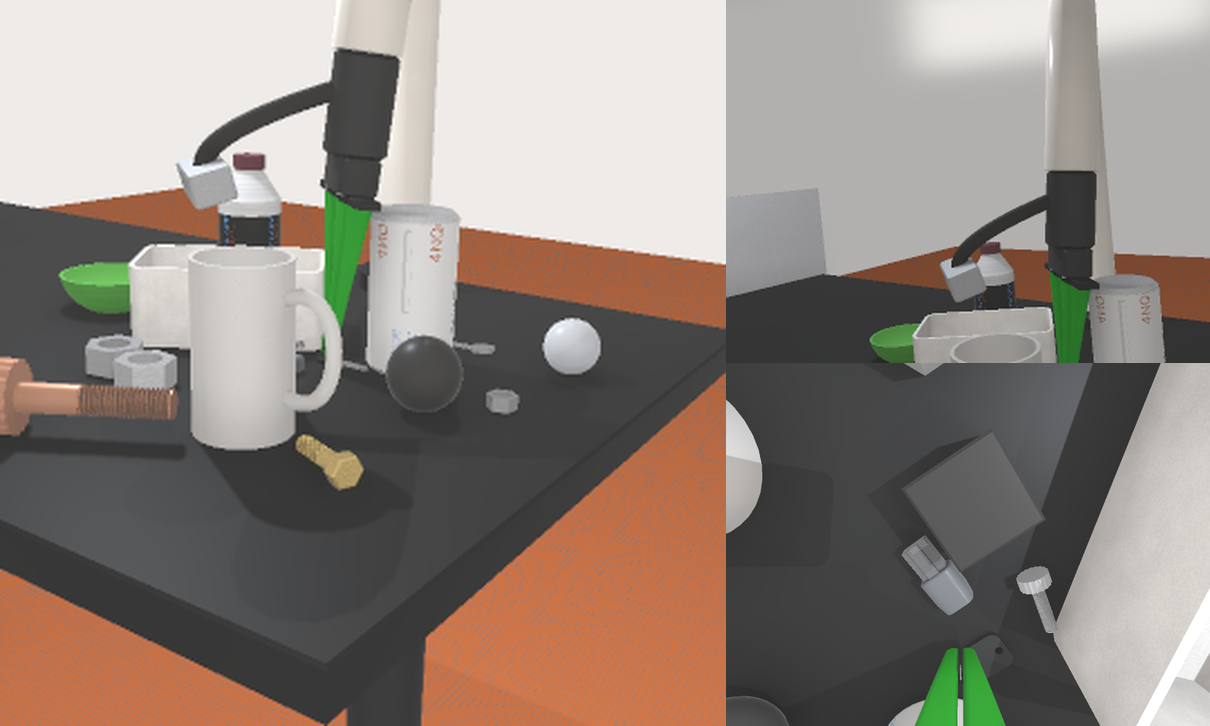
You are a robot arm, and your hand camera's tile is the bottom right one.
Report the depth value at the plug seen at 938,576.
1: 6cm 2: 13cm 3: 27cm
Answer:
2
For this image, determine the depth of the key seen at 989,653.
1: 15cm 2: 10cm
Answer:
1
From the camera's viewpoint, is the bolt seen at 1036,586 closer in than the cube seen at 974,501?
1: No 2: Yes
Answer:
1
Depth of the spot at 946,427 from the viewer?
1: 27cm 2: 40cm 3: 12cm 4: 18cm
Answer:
3
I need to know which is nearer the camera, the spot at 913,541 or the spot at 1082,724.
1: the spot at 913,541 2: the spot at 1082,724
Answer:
1
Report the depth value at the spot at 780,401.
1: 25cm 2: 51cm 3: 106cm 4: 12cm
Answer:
4
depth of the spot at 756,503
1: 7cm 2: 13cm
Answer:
2
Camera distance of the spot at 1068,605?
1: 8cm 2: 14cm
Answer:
2
